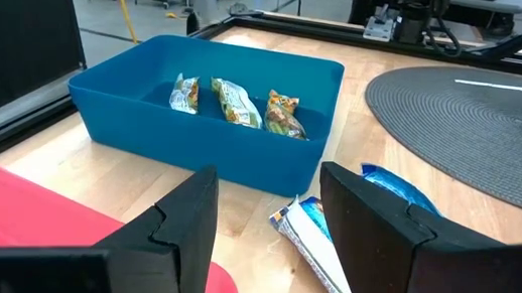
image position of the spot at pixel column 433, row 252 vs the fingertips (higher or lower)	Lower
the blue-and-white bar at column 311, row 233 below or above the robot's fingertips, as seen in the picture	Below
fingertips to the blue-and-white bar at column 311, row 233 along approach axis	9.0 centimetres
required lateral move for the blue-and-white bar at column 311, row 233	Right
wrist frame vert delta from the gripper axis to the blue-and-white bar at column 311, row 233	Down: 10.0 centimetres
